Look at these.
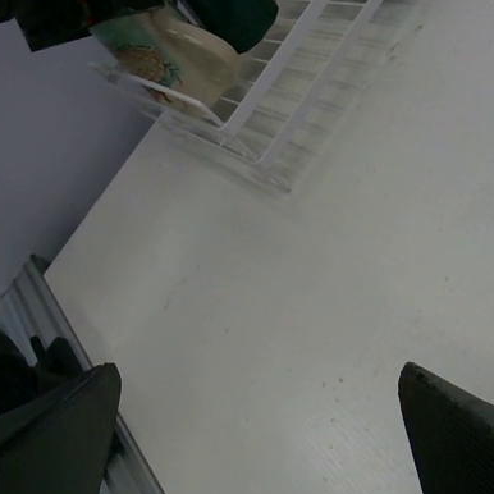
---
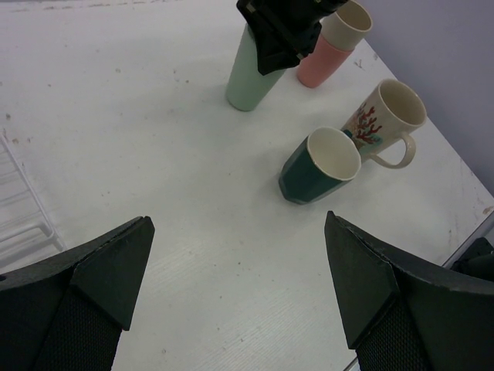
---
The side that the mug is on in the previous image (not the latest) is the left.
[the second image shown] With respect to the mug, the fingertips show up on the left side of the frame.
